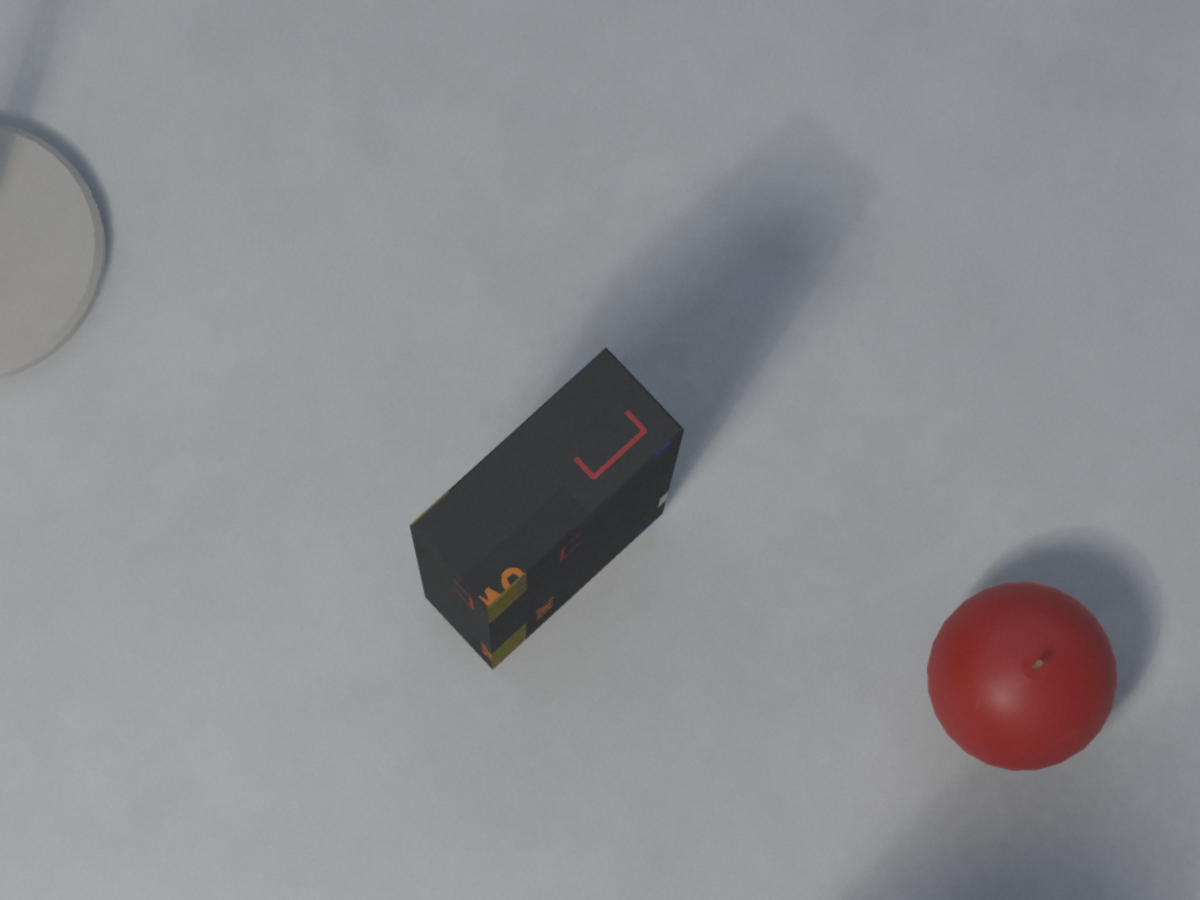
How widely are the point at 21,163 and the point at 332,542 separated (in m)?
0.20

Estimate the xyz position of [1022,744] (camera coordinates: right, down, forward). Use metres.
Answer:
(0.160, 0.112, 1.239)

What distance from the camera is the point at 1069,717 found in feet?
4.06

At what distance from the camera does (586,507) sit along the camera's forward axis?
112.5cm

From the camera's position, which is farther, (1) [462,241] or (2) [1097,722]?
(1) [462,241]

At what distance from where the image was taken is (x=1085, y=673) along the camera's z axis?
48.73 inches

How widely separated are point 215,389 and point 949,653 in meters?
0.31

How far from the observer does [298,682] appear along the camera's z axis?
129.3 centimetres

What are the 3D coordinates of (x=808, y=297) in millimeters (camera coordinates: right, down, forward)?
(85, -62, 1326)

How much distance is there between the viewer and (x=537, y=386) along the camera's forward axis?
131.7 centimetres

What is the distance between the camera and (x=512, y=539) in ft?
3.68

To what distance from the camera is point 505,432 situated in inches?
51.71

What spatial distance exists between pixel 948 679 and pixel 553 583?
0.16 metres

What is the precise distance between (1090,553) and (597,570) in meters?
0.20

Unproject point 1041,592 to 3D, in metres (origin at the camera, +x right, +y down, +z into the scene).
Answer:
(0.169, 0.055, 1.253)

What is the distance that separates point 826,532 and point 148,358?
11.08 inches

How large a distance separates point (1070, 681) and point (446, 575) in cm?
25.0

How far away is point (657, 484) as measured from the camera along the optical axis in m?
1.21

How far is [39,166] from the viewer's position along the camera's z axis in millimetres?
1315
